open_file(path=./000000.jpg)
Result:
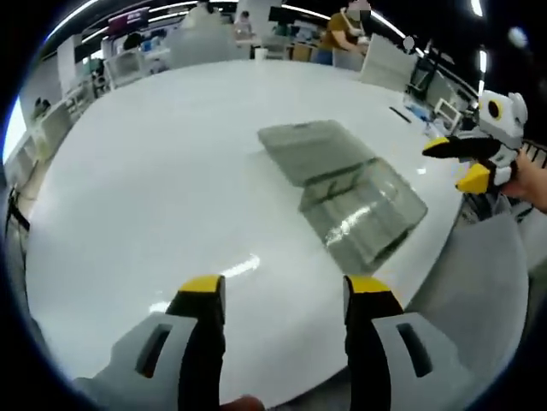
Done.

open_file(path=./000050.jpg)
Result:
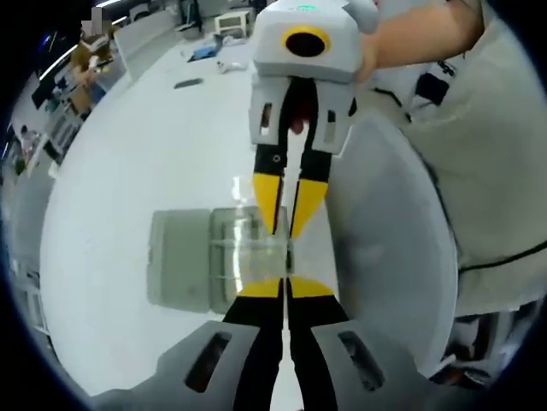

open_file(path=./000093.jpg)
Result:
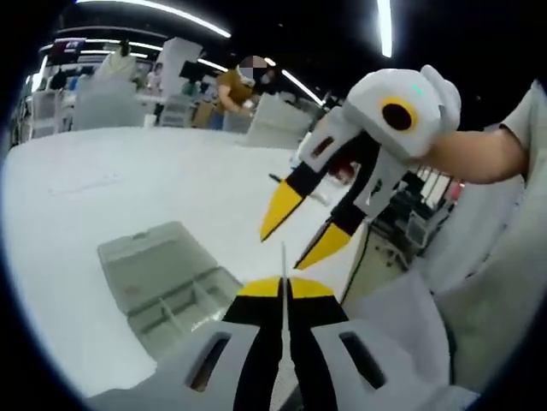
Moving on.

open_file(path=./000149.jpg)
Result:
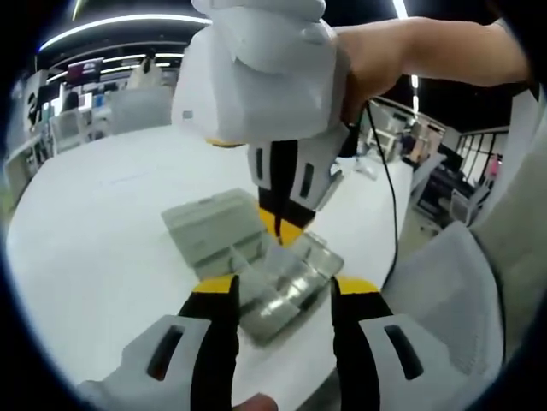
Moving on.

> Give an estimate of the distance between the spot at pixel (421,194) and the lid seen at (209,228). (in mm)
3049
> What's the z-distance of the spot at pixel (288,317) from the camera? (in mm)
158
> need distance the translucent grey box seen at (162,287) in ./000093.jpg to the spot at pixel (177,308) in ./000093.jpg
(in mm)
36
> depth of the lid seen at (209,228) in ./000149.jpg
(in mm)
263
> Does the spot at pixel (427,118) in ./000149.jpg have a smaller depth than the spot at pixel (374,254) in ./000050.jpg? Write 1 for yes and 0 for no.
0
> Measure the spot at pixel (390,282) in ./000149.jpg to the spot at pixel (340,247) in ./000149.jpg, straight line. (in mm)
127
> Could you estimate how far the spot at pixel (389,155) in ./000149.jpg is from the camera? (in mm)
1148
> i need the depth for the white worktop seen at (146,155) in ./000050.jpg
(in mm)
368
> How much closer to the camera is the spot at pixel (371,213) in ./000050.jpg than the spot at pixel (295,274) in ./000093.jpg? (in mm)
52
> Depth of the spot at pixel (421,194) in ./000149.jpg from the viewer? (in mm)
2244
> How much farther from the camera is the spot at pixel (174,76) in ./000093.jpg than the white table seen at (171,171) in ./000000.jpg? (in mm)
2298
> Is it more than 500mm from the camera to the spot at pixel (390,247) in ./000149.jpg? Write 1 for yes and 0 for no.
0
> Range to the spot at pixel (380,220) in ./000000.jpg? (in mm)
239
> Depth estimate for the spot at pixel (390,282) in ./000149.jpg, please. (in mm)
268
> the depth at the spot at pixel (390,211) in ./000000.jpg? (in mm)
253
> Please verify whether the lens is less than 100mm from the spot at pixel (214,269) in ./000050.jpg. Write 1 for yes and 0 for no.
0
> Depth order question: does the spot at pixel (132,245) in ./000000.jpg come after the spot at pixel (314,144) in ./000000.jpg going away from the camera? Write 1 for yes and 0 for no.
0
